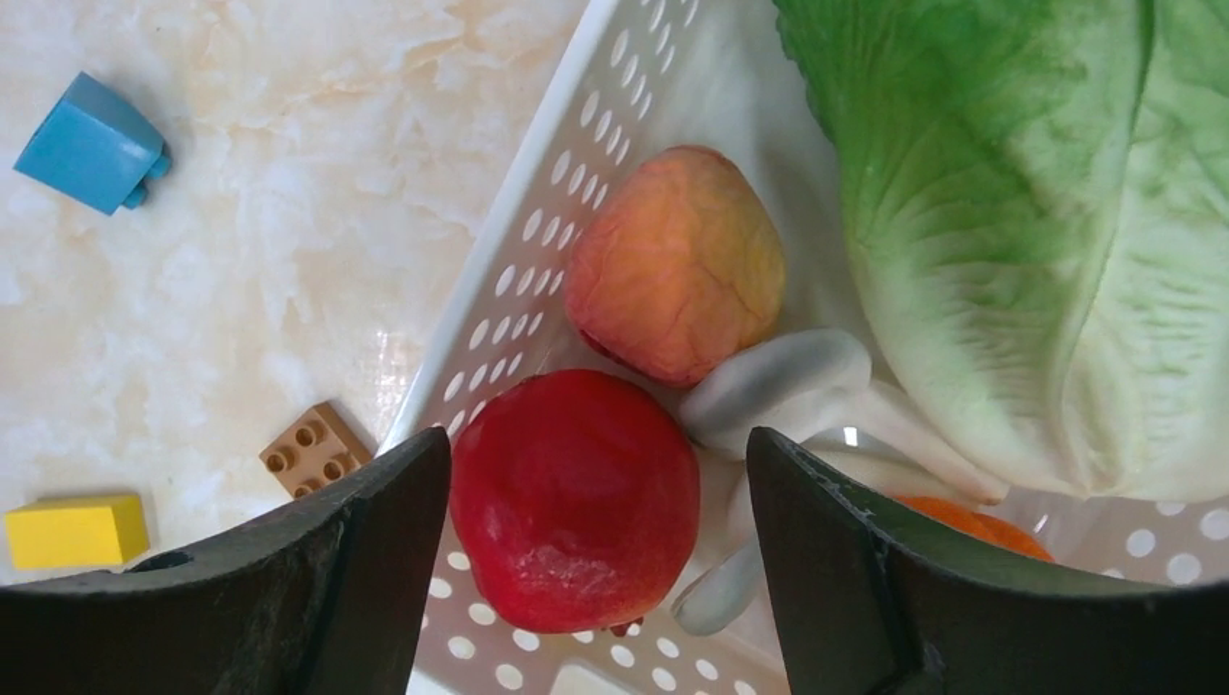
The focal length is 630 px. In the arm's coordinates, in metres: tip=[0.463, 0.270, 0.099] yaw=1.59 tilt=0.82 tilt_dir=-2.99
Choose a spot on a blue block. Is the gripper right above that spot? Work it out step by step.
Blue block: pixel (96, 151)
Spot straight below the gripper: (604, 429)
Gap right in the image ≈ -0.183 m
Gap up in the image ≈ 0.085 m
Image right, in the arm's axes = (cos(yaw), sin(yaw)) = (cos(1.59), sin(1.59)) = (-0.019, 1.000)
Image up, in the arm's axes = (-sin(yaw), cos(yaw)) = (-1.000, -0.019)
Move = gap right * image right + gap up * image up = -0.183 * (-0.019, 1.000) + 0.085 * (-1.000, -0.019) = (-0.082, -0.185) m
Target = tip + move = (0.463, 0.270) + (-0.082, -0.185) = (0.381, 0.085) m
Length of the move = sqrt((-0.082)^2 + (-0.185)^2) = 0.202 m
Lined up (within 0.02 m)? 0.202 >= 0.02, so no
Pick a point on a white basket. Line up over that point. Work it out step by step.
White basket: pixel (642, 93)
Spot straight below the gripper: (604, 429)
Gap right in the image ≈ 0.007 m
Gap up in the image ≈ 0.092 m
Image right, in the arm's axes = (cos(yaw), sin(yaw)) = (cos(1.59), sin(1.59)) = (-0.019, 1.000)
Image up, in the arm's axes = (-sin(yaw), cos(yaw)) = (-1.000, -0.019)
Move = gap right * image right + gap up * image up = 0.007 * (-0.019, 1.000) + 0.092 * (-1.000, -0.019) = (-0.092, 0.005) m
Target = tip + move = (0.463, 0.270) + (-0.092, 0.005) = (0.371, 0.275) m
Length of the move = sqrt((-0.092)^2 + 0.005^2) = 0.092 m
Lined up to begin with (within 0.02 m)? 0.092 >= 0.02, so no
